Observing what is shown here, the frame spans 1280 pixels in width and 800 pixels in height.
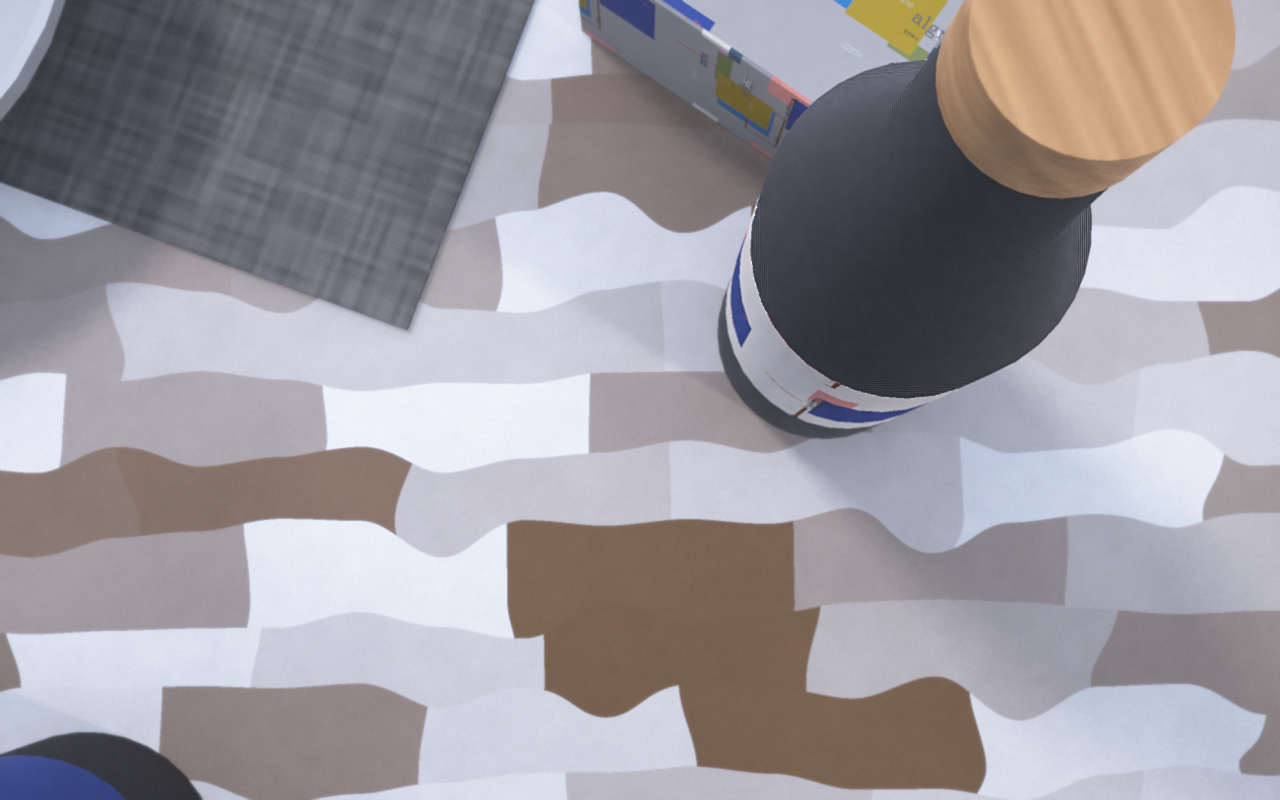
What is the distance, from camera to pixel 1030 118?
0.493 feet

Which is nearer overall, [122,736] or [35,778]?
[35,778]

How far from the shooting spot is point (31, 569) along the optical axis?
1.229 feet

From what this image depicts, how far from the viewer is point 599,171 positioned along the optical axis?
38.6 cm

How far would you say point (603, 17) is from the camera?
366 mm

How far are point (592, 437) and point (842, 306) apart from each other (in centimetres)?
15.9

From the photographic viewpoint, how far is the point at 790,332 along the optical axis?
0.254 m

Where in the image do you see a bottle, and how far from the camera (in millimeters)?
(953, 203), 183 millimeters

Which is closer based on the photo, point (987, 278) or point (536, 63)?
point (987, 278)

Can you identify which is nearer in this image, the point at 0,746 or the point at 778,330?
the point at 778,330

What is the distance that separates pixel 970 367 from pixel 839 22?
12.8 cm

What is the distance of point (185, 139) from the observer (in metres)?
0.385

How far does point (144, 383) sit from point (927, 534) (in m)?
0.224

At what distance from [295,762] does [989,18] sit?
0.293m

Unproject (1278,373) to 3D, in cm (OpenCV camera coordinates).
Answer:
(18.0, -0.7, 38.0)

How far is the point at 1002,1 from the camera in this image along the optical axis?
0.497 ft

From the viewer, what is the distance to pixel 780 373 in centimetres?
29.6

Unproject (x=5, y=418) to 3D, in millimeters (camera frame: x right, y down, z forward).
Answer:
(-178, 5, 379)
